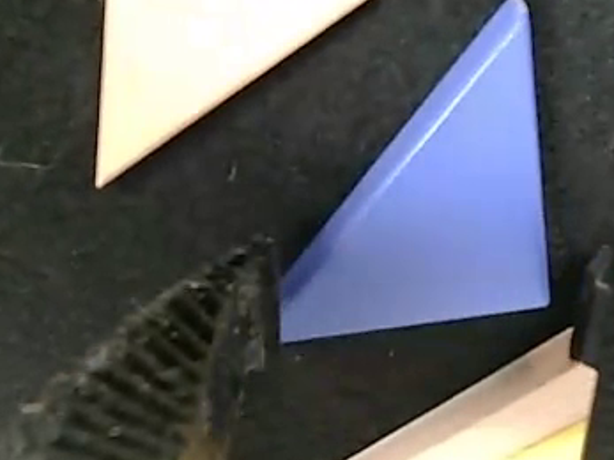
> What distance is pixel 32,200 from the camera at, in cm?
Around 12.9 centimetres.
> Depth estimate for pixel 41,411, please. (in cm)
Around 9.5 centimetres.
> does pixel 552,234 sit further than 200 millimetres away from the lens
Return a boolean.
False
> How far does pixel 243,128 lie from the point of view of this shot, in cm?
Around 12.1 centimetres.
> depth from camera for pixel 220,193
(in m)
Around 0.127 metres.
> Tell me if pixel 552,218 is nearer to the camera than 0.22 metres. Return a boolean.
True
